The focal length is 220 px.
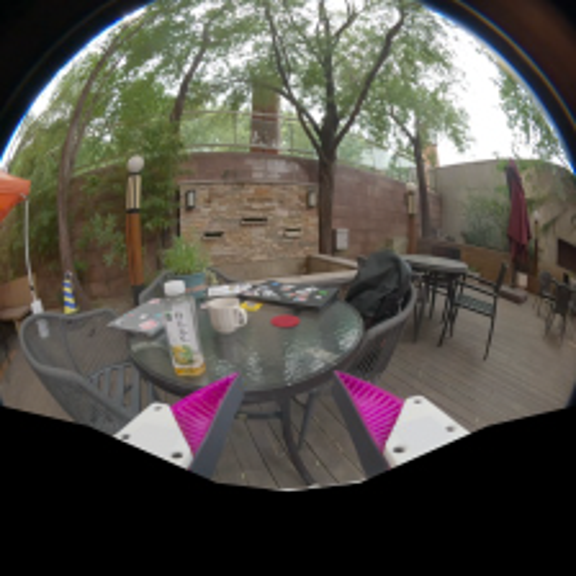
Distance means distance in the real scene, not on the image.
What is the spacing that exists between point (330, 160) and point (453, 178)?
2.985 m

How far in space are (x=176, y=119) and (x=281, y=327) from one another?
12.408ft

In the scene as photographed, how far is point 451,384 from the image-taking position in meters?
1.289

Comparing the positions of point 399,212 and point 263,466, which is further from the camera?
point 399,212

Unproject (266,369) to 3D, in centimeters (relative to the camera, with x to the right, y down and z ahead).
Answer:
(-5.0, 17.6, 45.9)

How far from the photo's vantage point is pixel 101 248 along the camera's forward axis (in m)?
2.245

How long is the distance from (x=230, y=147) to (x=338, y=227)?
8.635ft

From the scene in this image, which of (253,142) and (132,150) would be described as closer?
(132,150)

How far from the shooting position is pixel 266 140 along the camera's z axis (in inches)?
138.84

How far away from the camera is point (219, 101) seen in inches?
114.48

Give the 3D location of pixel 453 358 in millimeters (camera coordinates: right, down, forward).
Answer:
(1551, 679, 1604)

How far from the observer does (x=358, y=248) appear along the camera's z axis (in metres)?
4.763

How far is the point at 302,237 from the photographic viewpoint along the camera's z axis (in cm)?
420.7

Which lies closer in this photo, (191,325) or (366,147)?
(191,325)

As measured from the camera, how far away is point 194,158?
10.094 feet

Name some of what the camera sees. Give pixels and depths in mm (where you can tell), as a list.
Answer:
- worktop [304, 353]: 516 mm
- clear bottle [181, 333]

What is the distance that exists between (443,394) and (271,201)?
3.756m

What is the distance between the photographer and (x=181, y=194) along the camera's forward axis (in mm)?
3094
